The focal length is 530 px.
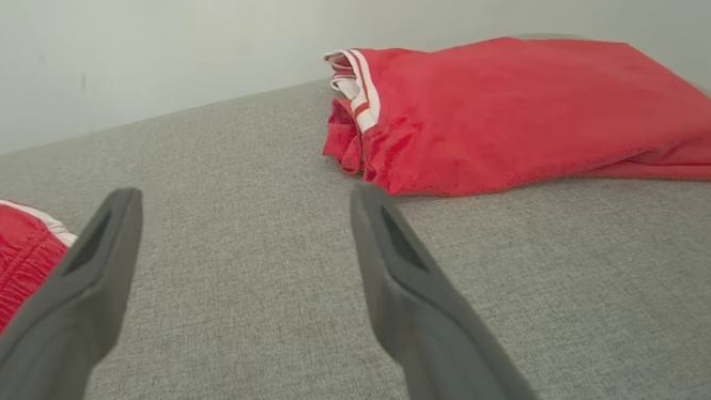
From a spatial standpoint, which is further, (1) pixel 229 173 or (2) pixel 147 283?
(1) pixel 229 173

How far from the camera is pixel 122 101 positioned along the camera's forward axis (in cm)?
56.4

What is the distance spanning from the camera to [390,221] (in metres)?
0.101

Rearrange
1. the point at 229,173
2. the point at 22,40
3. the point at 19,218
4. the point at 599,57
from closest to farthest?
the point at 19,218, the point at 229,173, the point at 599,57, the point at 22,40

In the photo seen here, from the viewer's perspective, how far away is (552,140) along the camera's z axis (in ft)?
0.938

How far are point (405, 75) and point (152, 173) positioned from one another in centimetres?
17.5

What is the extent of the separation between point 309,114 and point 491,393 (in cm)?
32.6

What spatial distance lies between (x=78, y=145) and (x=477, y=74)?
30.1 cm

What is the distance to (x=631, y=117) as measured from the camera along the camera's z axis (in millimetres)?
295

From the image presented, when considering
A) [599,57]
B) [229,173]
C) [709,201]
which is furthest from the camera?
[599,57]

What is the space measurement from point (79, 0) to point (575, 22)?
570 mm

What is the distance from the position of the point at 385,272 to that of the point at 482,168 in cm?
20.0

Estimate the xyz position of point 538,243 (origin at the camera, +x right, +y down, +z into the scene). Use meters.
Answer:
(0.082, 0.019, 0.253)

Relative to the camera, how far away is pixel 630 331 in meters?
0.214

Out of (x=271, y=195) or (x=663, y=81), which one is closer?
(x=271, y=195)

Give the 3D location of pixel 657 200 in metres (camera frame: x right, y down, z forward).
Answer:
(0.142, 0.000, 0.273)

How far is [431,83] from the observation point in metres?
0.323

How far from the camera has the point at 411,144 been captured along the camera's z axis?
279mm

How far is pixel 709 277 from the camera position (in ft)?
0.768

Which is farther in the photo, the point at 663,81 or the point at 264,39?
the point at 264,39

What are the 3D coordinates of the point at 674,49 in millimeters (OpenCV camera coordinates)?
(399, -191, 721)

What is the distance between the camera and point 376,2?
1.936ft

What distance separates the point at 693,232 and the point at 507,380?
22.2cm
